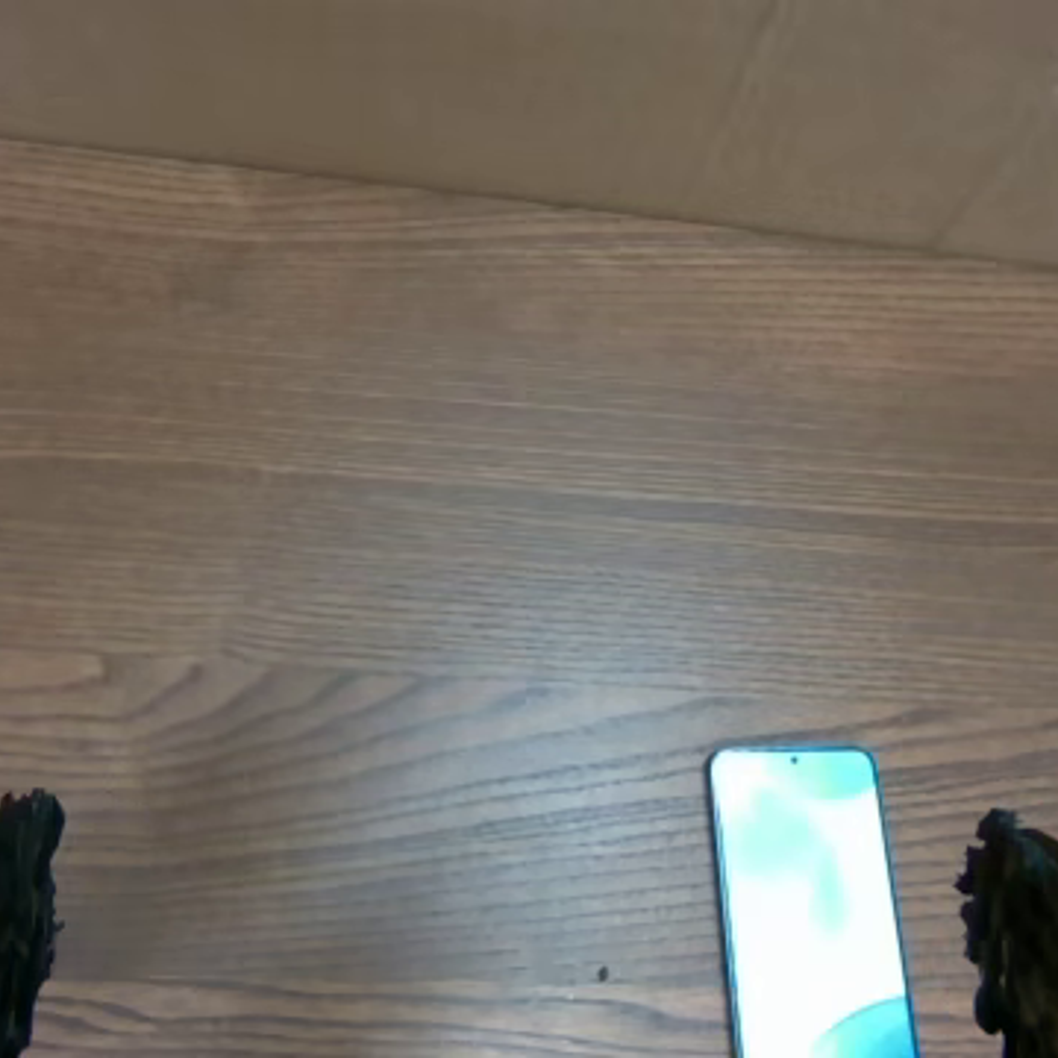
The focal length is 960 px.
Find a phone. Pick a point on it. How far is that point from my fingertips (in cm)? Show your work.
Where the fingertips would meet: at (519, 869), depth ≈ 9.5 cm
Phone: at (803, 853), depth ≈ 40.2 cm
Forward = object depth - fingertip depth = 40.2 - 9.5 = 30.7 cm
Right of the fingertips ≈ 11.7 cm
Down from the fingertips ≈ 10.2 cm
Distance = √(forward² + right² + down²) = √(30.7² + 11.7² + 10.2²) = 34.4 cm
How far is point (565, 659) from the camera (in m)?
0.424
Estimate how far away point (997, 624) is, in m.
0.460
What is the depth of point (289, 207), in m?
0.481
